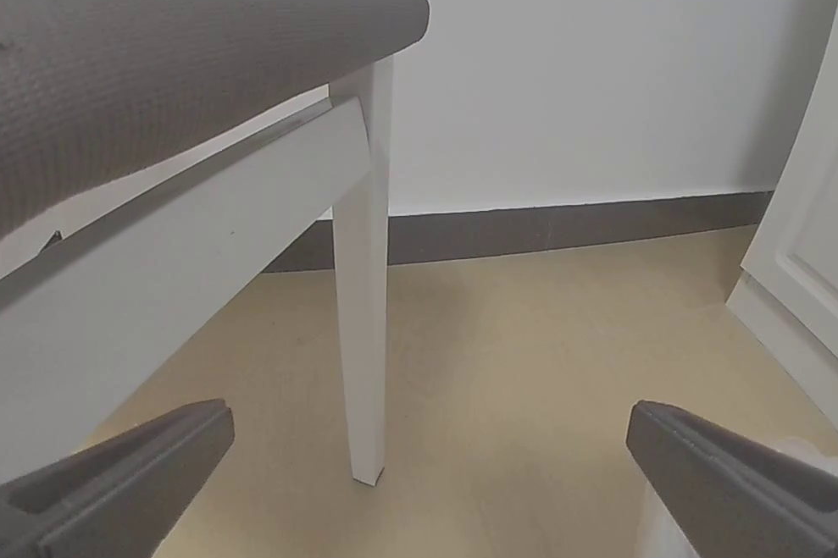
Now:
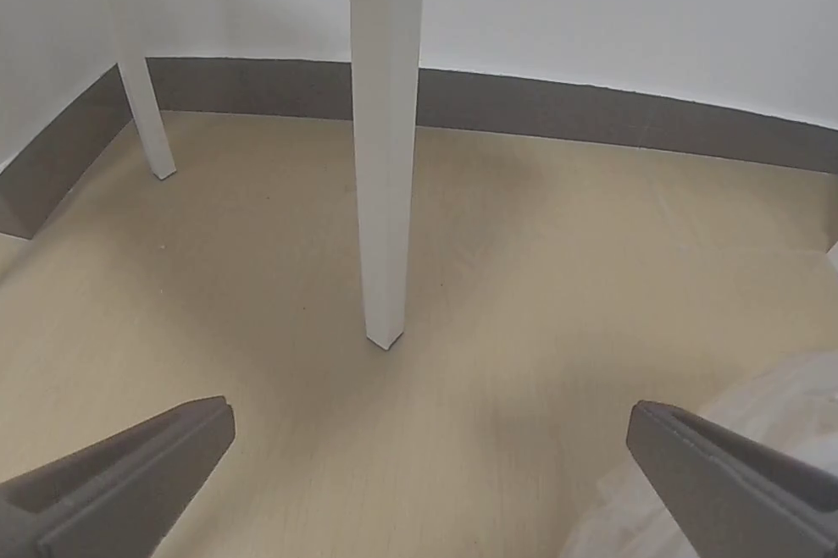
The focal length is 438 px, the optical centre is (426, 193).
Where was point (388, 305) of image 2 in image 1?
[373, 449]
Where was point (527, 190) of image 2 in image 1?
[459, 313]
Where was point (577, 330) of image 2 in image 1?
[530, 429]
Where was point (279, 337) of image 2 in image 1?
[274, 494]
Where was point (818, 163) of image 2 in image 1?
[703, 225]
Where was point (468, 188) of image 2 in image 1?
[407, 321]
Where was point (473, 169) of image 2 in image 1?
[408, 303]
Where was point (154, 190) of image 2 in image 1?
hidden
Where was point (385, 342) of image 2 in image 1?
[372, 479]
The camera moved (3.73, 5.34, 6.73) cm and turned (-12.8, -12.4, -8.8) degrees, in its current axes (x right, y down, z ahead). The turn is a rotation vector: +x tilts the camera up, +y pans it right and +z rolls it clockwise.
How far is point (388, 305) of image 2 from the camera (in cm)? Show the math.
Match in image 1: (373, 449)
Lens distortion: too large to triangulate
Estimated depth ≈ 34.1 cm
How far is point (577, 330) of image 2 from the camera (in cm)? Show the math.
Match in image 1: (530, 429)
Lens distortion: too large to triangulate
Estimated depth ≈ 41.0 cm
